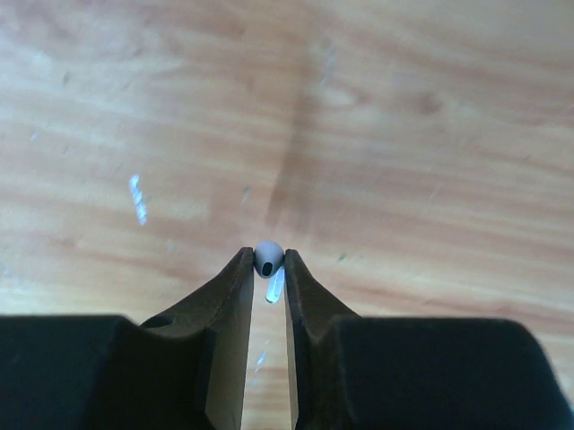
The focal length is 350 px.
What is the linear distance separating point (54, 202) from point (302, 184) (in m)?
0.116

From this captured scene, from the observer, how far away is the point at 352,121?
14.7 centimetres

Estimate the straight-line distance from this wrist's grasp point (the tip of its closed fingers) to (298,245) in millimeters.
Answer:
38

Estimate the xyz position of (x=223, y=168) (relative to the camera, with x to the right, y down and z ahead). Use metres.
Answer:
(-0.027, -0.020, 0.156)

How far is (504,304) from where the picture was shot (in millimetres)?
224

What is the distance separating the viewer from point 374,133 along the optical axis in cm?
15.1

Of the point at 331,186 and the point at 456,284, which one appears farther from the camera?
the point at 456,284

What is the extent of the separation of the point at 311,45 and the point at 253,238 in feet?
0.312

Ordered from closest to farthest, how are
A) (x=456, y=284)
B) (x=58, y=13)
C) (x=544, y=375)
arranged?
(x=544, y=375) < (x=58, y=13) < (x=456, y=284)

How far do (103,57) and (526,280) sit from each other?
0.824ft

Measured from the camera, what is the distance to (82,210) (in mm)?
164

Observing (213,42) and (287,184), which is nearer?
(213,42)

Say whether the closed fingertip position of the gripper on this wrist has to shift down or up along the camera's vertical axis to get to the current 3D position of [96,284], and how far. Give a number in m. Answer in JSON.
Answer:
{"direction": "down", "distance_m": 0.020}

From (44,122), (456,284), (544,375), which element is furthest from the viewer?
(456,284)

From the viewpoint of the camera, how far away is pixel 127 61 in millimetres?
128

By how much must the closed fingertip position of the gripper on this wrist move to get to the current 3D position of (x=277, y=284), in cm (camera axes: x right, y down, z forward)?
(0.3, 1.2, 0.4)

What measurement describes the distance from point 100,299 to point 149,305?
27 mm

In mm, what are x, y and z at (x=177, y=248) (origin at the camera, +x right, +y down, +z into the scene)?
(-56, 19, 181)

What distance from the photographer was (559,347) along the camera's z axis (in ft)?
0.845

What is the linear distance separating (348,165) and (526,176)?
0.293 feet

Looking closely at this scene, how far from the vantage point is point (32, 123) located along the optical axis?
0.139 m

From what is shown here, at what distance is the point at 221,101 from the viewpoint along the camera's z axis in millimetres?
139

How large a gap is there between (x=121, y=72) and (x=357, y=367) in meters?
0.137

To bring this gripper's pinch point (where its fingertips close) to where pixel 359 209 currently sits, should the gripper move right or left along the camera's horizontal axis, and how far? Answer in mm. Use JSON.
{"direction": "right", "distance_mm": 44}

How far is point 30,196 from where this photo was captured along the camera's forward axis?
158 mm

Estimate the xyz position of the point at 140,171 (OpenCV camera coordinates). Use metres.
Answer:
(-0.064, -0.018, 0.154)

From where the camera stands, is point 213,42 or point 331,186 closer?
point 213,42
